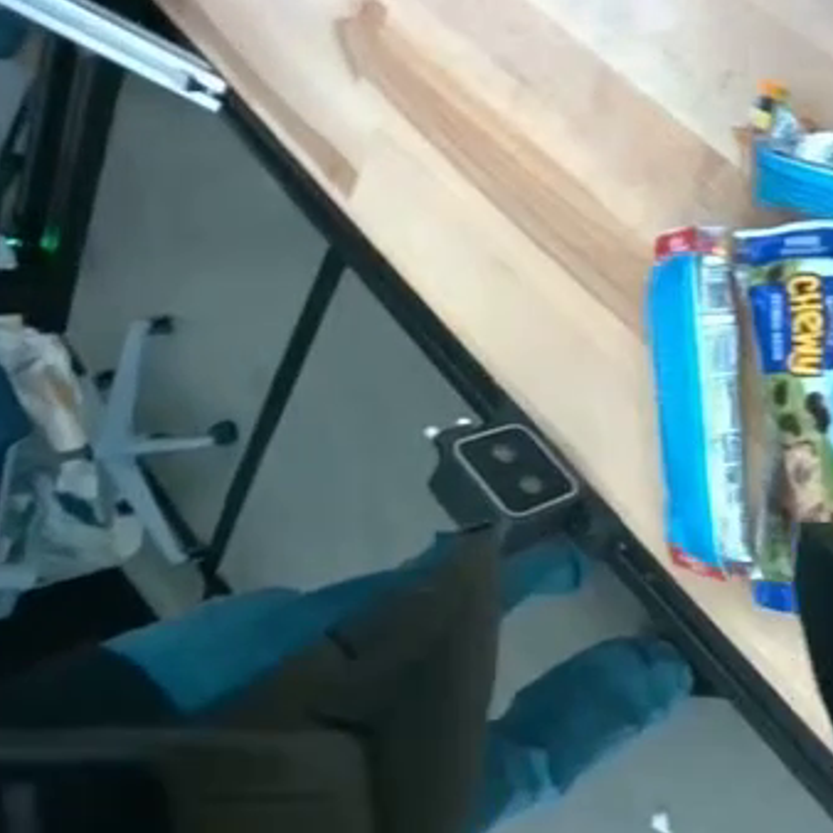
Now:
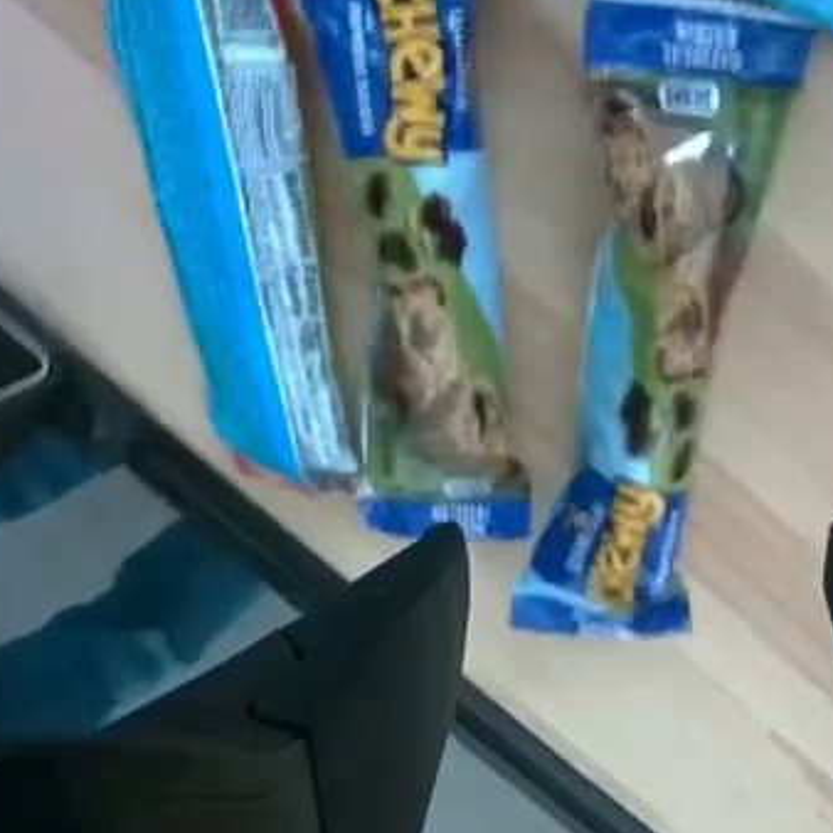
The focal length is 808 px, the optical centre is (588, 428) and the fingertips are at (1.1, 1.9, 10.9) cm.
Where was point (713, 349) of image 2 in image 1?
out of view
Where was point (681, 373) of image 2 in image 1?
out of view
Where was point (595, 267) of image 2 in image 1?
out of view
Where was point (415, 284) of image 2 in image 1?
[798, 443]
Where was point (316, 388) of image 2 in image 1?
[732, 506]
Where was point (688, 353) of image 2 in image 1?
out of view
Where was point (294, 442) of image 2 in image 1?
[715, 540]
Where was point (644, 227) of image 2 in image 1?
out of view
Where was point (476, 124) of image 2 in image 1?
out of view
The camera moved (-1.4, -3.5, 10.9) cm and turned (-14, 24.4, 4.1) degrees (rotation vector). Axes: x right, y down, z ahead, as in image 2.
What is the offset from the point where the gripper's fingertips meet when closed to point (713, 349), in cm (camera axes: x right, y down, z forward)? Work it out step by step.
Same point in image 1: out of view, so can't triangulate
Estimated depth ≈ 15.3 cm
Right of the camera = (x - centre x) × depth / focal length = (713 - 588) × 15.3 / 808 = 2.4 cm
Down from the camera = (y - centre y) × depth / focal length = (349 - 428) × 15.3 / 808 = -1.5 cm
From the fingertips = (right, down, depth) - fingertips = (2.4, -1.5, 15.3) - (1.1, 1.9, 10.9) = (1.3, -3.4, 4.4) cm
Between the fingers? no
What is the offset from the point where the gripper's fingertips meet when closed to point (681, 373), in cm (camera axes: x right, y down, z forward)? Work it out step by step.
Same point in image 1: out of view, so can't triangulate
Estimated depth ≈ 15.0 cm
Right of the camera = (x - centre x) × depth / focal length = (681 - 588) × 15.0 / 808 = 1.7 cm
Down from the camera = (y - centre y) × depth / focal length = (373 - 428) × 15.0 / 808 = -1.0 cm
From the fingertips = (right, down, depth) - fingertips = (1.7, -1.0, 15.0) - (1.1, 1.9, 10.9) = (0.6, -2.9, 4.1) cm
Between the fingers? no
